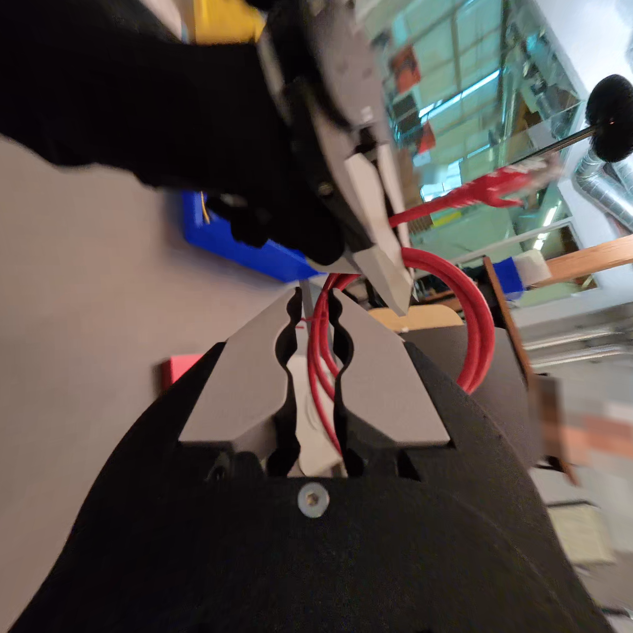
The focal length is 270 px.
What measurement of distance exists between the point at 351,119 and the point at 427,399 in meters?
0.115

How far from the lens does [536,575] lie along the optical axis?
4.1 cm

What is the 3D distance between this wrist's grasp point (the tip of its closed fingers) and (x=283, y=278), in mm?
461

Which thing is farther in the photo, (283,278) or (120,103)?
(283,278)

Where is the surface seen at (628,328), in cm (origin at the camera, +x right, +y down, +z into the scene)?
(349.2, 13.5, 297.5)

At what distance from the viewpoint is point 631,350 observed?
3.018m

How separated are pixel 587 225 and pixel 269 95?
178.22 inches

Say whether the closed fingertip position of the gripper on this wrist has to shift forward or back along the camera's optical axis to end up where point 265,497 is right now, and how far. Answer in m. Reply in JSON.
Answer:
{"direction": "back", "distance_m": 0.103}

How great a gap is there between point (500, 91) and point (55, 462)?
280.32 inches

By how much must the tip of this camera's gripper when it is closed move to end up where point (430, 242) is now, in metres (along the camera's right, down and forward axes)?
(1.994, -1.281, 4.499)

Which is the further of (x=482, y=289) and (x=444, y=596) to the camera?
(x=482, y=289)

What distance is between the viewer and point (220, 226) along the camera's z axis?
0.378 meters

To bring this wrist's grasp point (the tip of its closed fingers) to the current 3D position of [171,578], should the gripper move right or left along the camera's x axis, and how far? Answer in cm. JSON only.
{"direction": "left", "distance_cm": 2.3}

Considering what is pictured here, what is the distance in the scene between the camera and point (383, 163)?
152mm

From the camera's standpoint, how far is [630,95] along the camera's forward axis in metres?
1.189

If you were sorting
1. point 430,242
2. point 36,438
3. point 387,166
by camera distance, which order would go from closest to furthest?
point 387,166 → point 36,438 → point 430,242

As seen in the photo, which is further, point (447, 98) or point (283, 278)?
point (447, 98)

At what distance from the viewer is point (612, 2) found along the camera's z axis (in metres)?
2.298

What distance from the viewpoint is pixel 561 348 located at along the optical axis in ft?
11.630

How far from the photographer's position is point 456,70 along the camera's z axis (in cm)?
456.5

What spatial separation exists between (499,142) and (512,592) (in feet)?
19.503

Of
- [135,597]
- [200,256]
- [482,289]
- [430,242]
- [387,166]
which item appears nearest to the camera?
[135,597]

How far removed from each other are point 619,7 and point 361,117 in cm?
410.6

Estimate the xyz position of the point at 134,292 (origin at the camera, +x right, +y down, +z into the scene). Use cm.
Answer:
(-22.9, -3.0, 33.3)

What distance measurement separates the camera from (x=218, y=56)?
4.25 inches

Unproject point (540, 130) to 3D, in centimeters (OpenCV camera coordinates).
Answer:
(293.4, -244.1, 348.4)

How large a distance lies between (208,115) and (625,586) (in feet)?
25.164
